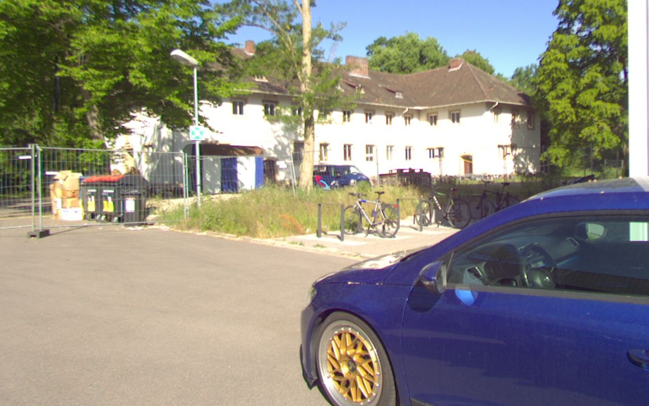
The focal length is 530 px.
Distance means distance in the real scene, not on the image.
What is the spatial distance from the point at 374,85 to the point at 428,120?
7200 mm

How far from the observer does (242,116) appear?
42.1 meters

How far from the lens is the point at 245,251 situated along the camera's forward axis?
36.6ft

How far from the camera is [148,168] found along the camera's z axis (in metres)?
38.1

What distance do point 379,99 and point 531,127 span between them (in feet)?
52.5

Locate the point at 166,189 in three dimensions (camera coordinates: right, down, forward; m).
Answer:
(-10.64, -0.93, 36.28)

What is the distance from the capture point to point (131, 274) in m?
8.32

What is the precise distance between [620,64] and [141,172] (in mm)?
38514

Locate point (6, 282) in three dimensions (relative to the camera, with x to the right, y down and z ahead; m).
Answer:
(-4.40, 1.07, 7.63)

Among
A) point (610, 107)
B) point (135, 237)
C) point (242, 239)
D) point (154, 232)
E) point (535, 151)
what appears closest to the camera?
point (242, 239)

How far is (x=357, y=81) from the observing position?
5364cm

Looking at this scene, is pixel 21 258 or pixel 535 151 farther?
pixel 535 151

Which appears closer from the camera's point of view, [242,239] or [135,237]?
[242,239]

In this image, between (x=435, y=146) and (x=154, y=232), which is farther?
(x=435, y=146)

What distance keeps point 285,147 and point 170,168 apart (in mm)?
9724

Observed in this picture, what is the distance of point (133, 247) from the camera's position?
12.1m

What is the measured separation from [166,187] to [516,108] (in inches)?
1262

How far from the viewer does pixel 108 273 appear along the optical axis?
8.61 meters

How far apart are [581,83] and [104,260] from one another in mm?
42431

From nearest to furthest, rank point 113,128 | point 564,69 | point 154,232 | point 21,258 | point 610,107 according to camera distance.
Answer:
point 21,258, point 154,232, point 113,128, point 564,69, point 610,107

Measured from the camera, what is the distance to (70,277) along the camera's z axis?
816 centimetres

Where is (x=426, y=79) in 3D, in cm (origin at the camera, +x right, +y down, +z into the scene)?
(1136, -1334, 5747)

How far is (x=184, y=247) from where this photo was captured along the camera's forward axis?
11891mm
